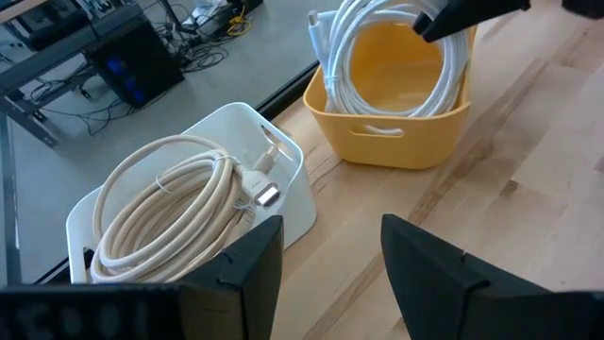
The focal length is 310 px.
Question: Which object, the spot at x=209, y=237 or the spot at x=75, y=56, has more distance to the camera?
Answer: The spot at x=75, y=56.

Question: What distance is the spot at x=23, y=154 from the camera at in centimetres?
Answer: Roughly 245 cm.

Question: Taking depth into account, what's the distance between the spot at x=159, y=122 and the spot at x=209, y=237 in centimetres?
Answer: Roughly 226 cm.

